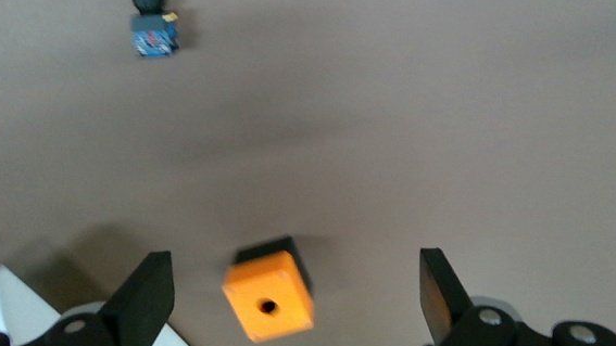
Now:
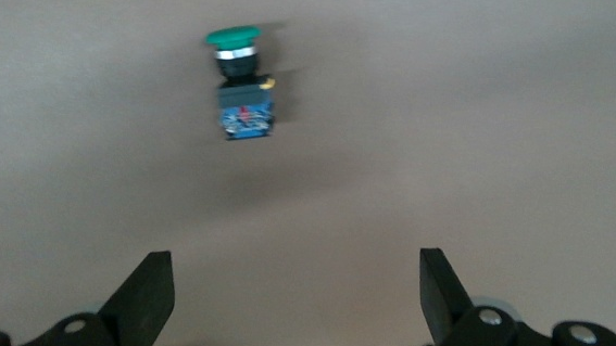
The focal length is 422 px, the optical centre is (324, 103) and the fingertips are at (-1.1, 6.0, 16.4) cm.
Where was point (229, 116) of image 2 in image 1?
[139, 38]
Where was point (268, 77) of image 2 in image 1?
[173, 12]
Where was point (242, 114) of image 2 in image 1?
[149, 38]
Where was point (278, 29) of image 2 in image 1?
out of view
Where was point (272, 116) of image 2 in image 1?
[174, 42]
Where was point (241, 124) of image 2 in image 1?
[149, 46]
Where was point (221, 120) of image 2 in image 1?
[133, 42]
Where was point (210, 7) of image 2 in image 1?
out of view
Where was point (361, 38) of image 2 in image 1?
out of view
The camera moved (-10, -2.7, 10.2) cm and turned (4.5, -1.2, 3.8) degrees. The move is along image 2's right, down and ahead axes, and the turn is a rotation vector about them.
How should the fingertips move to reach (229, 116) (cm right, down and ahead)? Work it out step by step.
In image 1: (139, 38)
Lens distortion: small
With the camera's turn undone = (139, 38) rotated by (-4.5, 1.2, -3.8) degrees = (148, 84)
Parallax in x = 148 - 229 = -81 px
Pixels from centre = 148 - 324 = -176 px
Depth = (focal length * move right - pixels from centre * move ahead) / parallax = (422 * (-10) - (-176) * 10.2) / (-81) = (-4220 - (-1795.2)) / (-81) = -2424.8 / (-81) = 29.9 cm
Right of the camera = (x - centre x) * depth / focal length = (229 - 324) * 29.9 / 422 = -6.7 cm
Down from the camera = (y - centre y) * depth / focal length = (116 - 103) * 29.9 / 422 = 0.9 cm
From the fingertips = (right, down, depth) - fingertips = (-6.7, 0.9, 29.9) - (-1.1, 6.0, 16.4) = (-5.6, -5.1, 13.5) cm
Would closing now pinch that exact spot? no
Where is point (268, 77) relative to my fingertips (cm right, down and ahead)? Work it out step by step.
In image 1: (173, 12)
Lens distortion: small
With the camera's turn undone = (173, 12) rotated by (-4.5, 1.2, -3.8) degrees = (180, 56)
Parallax in x = 180 - 268 = -88 px
Pixels from centre = 180 - 324 = -144 px
Depth = (focal length * move right - pixels from centre * move ahead) / parallax = (422 * (-10) - (-144) * 10.2) / (-88) = (-4220 - (-1468.8)) / (-88) = -2751.2 / (-88) = 31.3 cm
Right of the camera = (x - centre x) * depth / focal length = (268 - 324) * 31.3 / 422 = -4.2 cm
Down from the camera = (y - centre y) * depth / focal length = (77 - 103) * 31.3 / 422 = -1.9 cm
From the fingertips = (right, down, depth) - fingertips = (-4.2, -1.9, 31.3) - (-1.1, 6.0, 16.4) = (-3.1, -7.9, 14.9) cm
Would closing now pinch that exact spot? no
